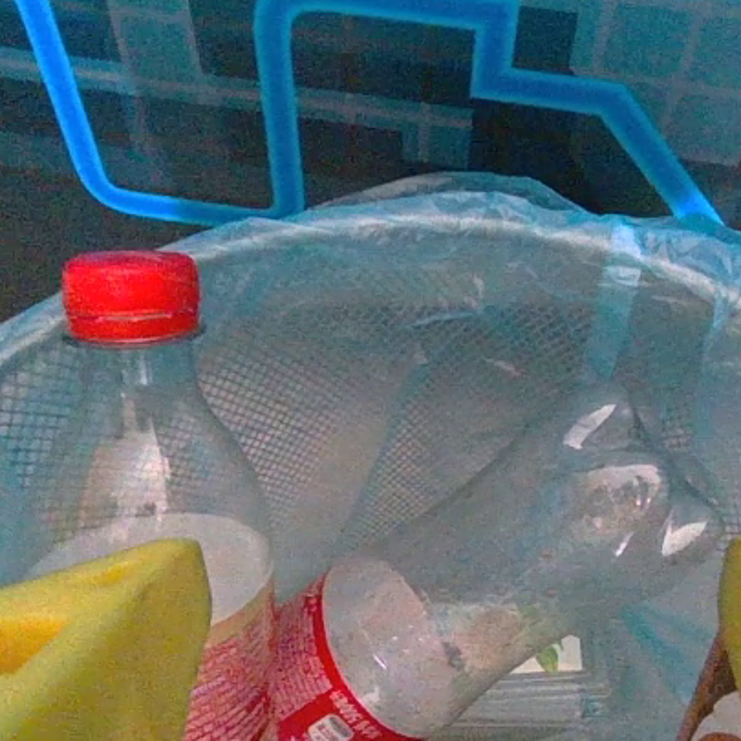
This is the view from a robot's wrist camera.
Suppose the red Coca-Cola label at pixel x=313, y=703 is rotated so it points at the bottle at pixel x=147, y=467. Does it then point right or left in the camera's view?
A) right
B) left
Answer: B)
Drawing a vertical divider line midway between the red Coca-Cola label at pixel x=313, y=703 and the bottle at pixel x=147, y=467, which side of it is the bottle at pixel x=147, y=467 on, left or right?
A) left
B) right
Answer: A)
